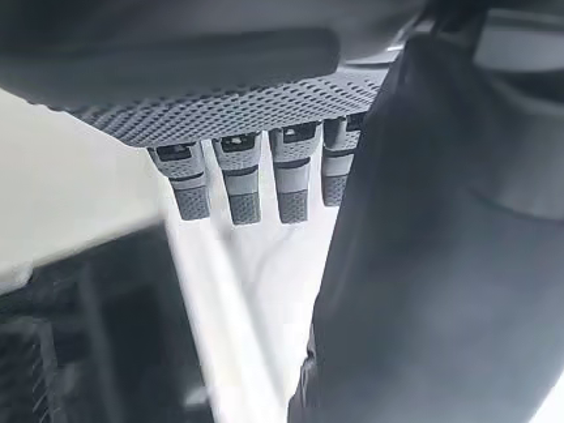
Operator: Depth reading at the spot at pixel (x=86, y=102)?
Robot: 0.064 metres.
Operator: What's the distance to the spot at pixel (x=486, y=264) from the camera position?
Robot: 0.059 metres.
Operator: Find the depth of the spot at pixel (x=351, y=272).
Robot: 0.072 metres.
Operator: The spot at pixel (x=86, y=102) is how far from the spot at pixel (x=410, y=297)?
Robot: 0.062 metres.
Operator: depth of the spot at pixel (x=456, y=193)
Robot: 0.058 metres.
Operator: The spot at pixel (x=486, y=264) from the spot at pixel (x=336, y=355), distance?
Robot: 0.035 metres.
